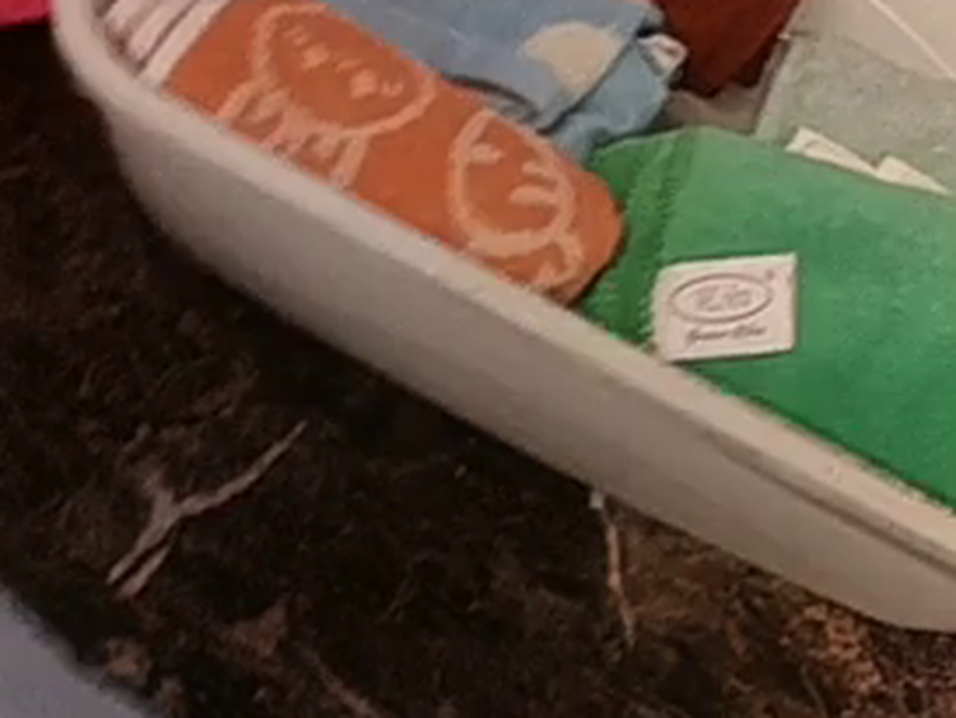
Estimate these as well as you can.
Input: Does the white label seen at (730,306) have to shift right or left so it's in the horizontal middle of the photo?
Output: Left
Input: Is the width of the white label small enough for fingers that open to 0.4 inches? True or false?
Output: False
